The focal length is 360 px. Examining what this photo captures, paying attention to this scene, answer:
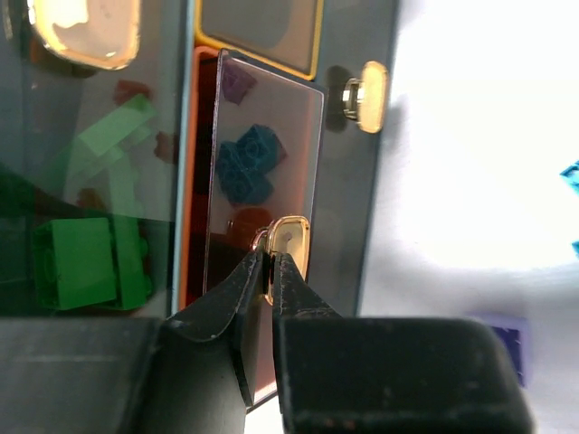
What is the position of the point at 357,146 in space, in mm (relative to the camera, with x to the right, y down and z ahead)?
(48, -47, 227)

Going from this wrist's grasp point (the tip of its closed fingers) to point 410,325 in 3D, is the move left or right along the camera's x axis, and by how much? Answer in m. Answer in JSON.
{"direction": "right", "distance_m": 0.017}

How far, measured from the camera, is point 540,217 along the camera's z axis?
189 millimetres

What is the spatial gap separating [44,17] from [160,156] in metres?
0.052

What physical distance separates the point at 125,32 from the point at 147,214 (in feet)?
0.193

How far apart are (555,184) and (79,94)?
8.64 inches

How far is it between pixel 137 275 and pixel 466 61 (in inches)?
8.43

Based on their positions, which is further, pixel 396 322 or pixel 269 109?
pixel 269 109

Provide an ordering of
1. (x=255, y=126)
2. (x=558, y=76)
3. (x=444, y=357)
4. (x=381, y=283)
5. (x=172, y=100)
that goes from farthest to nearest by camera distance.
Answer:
(x=381, y=283) → (x=558, y=76) → (x=255, y=126) → (x=172, y=100) → (x=444, y=357)

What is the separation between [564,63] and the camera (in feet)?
0.589

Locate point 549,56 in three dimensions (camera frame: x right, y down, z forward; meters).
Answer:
(0.139, -0.085, 0.183)

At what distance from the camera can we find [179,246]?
13.9 cm

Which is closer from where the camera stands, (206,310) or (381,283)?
(206,310)

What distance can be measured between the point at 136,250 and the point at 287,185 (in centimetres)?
7.4

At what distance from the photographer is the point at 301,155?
0.173 metres

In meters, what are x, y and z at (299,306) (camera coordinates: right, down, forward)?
(0.004, 0.021, 0.088)

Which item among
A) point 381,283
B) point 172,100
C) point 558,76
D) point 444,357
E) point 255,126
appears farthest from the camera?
point 381,283

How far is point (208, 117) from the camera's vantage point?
5.40 inches

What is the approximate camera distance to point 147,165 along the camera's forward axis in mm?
125

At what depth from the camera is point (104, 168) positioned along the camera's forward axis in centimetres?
11.4

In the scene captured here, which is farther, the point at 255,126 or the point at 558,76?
the point at 558,76

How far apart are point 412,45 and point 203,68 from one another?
0.160m

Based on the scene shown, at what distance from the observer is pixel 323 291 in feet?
0.746

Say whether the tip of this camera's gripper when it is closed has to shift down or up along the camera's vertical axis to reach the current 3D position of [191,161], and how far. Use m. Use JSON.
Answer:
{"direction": "up", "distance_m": 0.039}

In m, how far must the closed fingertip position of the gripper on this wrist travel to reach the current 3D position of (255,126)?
0.057

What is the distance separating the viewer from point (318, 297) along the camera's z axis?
9.5 cm

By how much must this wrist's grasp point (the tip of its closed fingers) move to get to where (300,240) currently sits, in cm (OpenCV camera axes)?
(1.3, -0.8, 0.4)
